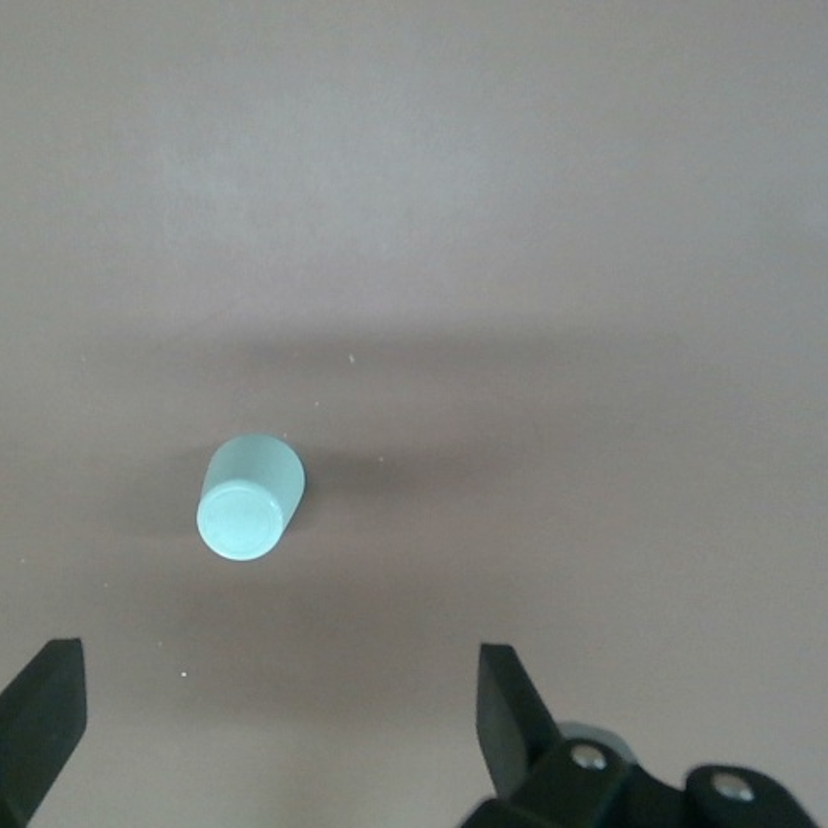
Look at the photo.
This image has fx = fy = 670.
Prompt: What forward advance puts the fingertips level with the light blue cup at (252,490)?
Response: 264 mm.

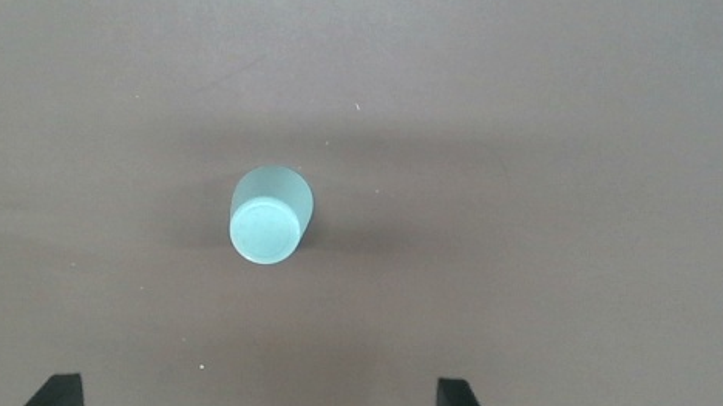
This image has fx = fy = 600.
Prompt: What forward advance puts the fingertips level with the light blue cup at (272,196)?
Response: 318 mm.

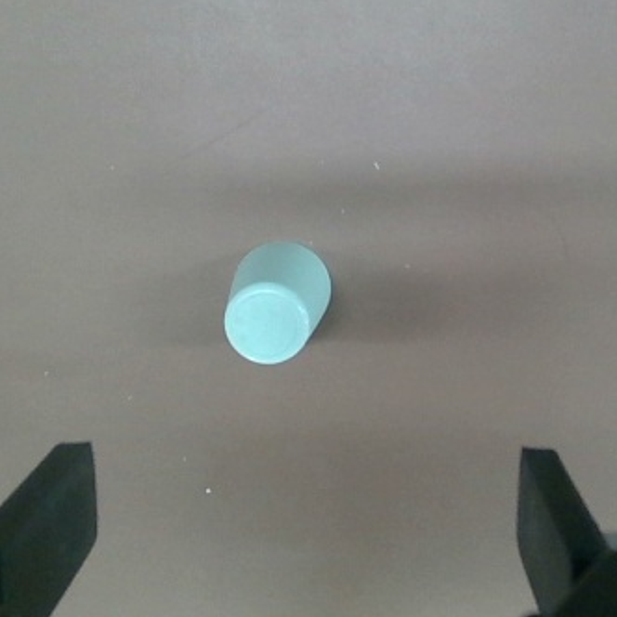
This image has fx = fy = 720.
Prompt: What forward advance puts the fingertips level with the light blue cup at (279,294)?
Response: 302 mm.

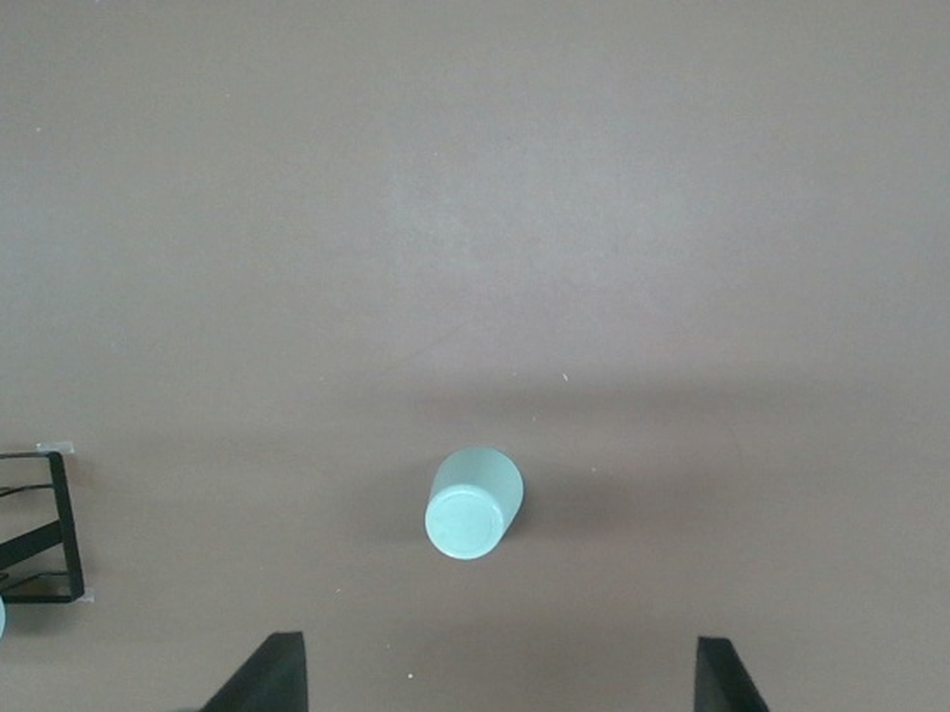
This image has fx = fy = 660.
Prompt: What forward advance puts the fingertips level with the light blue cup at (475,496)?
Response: 301 mm.

